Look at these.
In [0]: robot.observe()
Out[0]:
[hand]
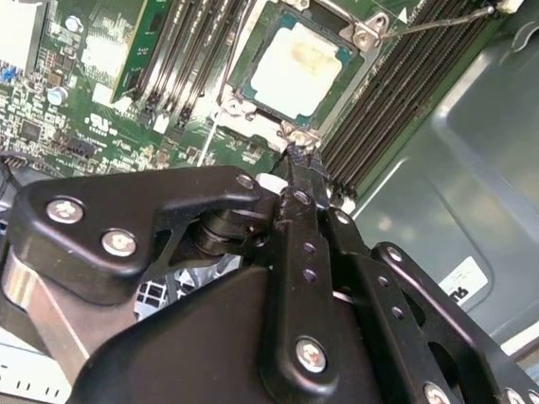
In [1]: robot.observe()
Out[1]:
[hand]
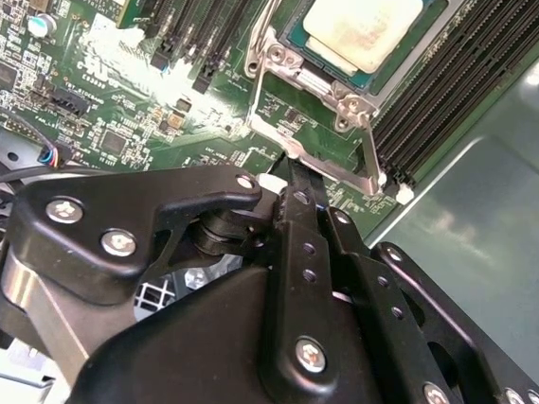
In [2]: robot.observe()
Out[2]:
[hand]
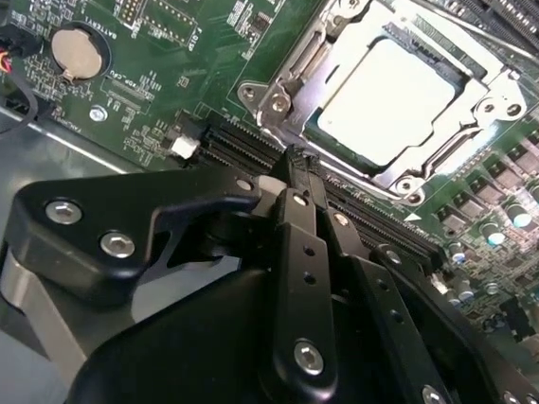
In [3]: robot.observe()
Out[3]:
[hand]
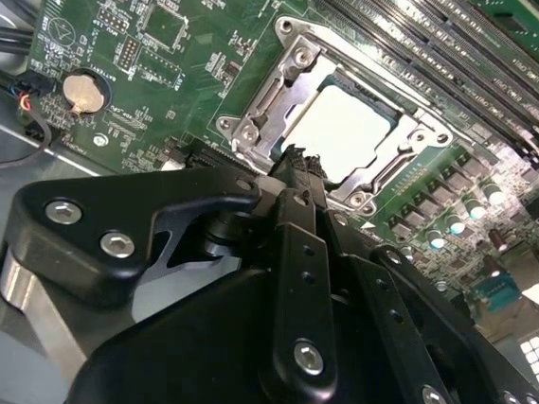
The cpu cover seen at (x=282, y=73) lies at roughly 16.7 cm from the camera.
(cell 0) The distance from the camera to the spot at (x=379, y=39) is 20.9 cm.
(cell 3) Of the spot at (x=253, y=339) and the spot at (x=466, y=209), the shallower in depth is the spot at (x=253, y=339).
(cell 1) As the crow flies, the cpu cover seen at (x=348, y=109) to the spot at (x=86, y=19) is 13.1 cm.
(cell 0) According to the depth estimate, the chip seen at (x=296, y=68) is 21.3 cm from the camera.
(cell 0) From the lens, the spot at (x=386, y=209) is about 24.9 cm away.
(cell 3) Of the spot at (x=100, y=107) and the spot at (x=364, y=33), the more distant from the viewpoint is the spot at (x=100, y=107).
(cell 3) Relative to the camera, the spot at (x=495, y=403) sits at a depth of 7.6 cm.
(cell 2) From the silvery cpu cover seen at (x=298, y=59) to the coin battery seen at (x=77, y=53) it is 8.7 cm.
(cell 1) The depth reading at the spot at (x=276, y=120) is 19.9 cm.
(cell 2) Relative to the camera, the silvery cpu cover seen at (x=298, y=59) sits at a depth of 14.2 cm.
